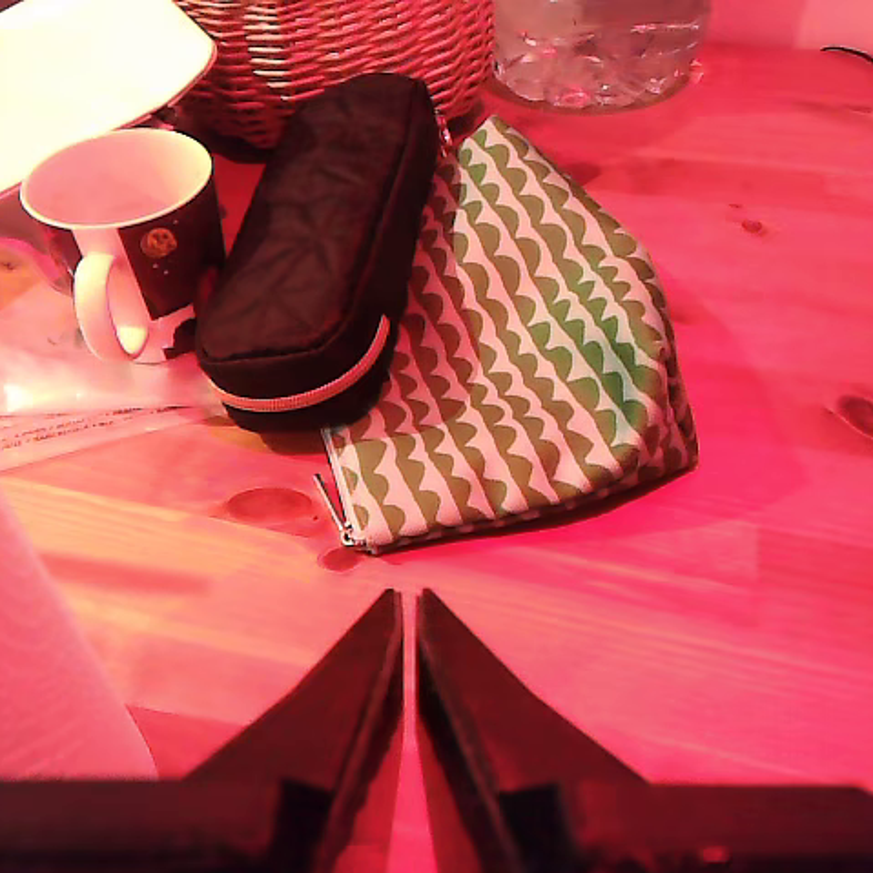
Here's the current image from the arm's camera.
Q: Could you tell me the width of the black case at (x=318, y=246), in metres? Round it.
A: 0.08 metres, roughly.
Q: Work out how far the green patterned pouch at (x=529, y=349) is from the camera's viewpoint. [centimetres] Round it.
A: Estimated at 35 centimetres.
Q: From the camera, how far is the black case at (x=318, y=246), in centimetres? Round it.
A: Maybe 35 centimetres.
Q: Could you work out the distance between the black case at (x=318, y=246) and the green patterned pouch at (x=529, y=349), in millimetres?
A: Just about 100 millimetres.
